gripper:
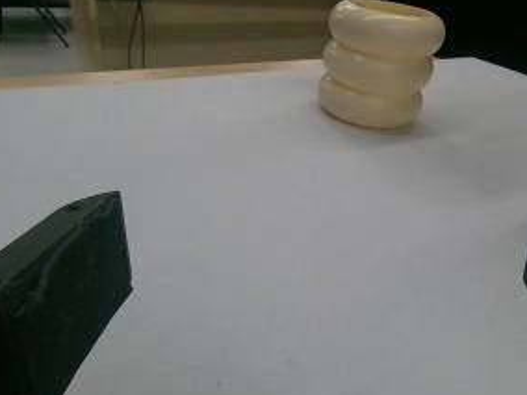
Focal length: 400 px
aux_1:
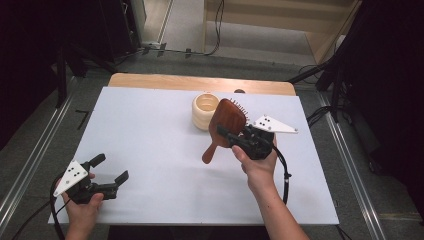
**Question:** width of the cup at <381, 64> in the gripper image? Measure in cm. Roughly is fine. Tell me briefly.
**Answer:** About 10 centimetres across.

